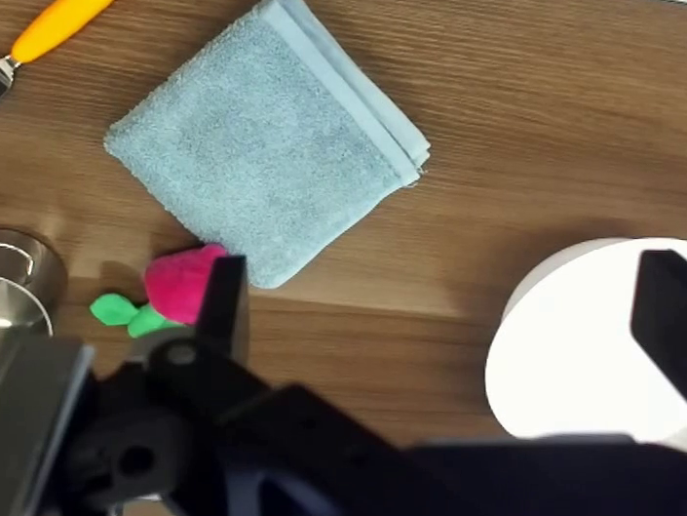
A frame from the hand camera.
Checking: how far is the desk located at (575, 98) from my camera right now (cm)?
52.1

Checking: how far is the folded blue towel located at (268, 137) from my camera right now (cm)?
49.1

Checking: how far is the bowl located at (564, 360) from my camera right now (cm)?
60.0

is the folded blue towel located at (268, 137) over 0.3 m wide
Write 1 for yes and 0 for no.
0

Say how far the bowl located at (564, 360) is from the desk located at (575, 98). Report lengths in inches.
8.8

